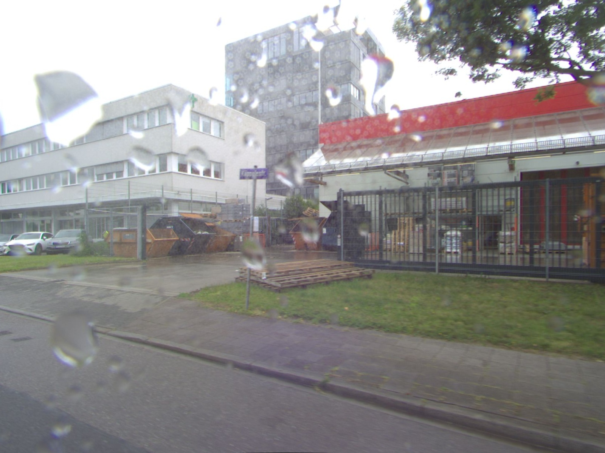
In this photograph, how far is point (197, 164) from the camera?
35.8 meters

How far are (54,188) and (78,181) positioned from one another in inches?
156

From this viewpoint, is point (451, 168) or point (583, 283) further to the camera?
point (451, 168)

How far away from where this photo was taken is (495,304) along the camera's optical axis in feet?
23.5

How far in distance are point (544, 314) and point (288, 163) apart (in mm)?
65280

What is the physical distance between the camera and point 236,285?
8916mm

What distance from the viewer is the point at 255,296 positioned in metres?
7.89

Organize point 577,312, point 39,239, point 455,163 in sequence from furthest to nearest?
point 39,239
point 455,163
point 577,312

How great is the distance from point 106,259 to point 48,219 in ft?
94.1

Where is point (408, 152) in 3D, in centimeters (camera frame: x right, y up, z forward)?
(703, 471, 2505)

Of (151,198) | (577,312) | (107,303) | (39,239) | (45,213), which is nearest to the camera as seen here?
(577,312)

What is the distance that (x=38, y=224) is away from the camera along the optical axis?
3893 cm

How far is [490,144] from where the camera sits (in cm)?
1953

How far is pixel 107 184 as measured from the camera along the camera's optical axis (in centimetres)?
3254

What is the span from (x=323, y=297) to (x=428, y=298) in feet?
7.17

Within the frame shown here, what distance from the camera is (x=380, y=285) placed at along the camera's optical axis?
8.96 metres

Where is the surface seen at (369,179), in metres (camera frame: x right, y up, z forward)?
(4.67, 3.20, 26.34)

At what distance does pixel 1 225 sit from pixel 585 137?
5599 centimetres

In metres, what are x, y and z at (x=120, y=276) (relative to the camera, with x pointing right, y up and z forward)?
(-5.84, -1.55, 11.58)

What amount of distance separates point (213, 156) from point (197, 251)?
13533mm

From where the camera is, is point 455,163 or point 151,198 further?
point 151,198

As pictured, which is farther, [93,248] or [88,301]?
[93,248]

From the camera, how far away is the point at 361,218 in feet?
38.5
